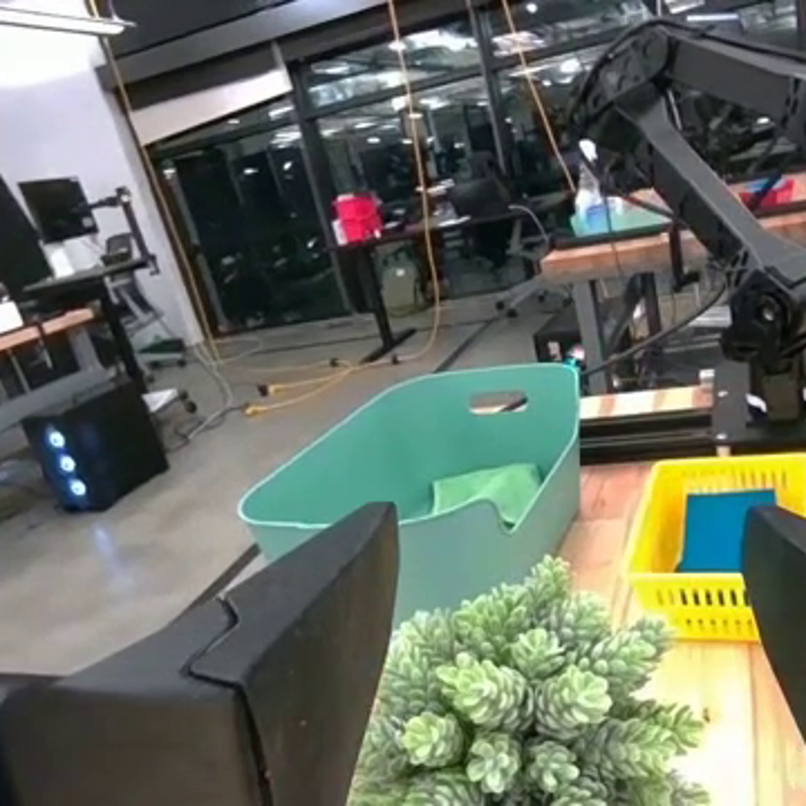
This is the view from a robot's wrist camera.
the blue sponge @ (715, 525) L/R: right
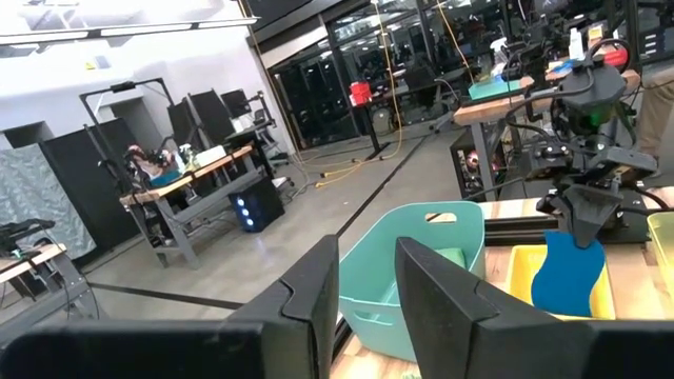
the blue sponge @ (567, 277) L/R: right
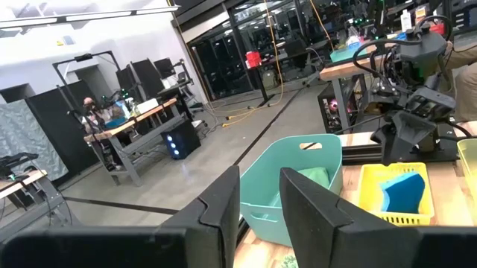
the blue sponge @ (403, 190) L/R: right
